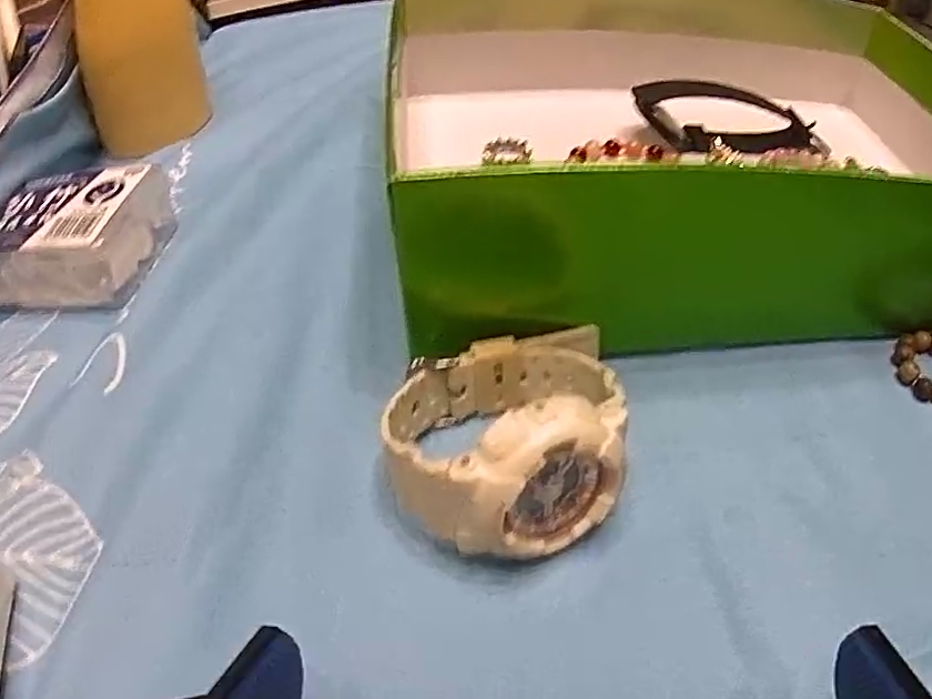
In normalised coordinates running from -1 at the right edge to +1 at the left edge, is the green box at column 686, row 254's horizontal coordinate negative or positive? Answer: negative
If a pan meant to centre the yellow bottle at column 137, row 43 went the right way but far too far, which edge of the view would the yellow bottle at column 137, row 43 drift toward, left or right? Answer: right
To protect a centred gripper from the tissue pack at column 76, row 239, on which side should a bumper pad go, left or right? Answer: left
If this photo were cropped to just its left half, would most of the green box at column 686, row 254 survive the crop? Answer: no
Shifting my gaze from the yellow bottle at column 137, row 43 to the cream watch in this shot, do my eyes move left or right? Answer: right
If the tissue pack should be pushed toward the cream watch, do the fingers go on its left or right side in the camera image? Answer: left
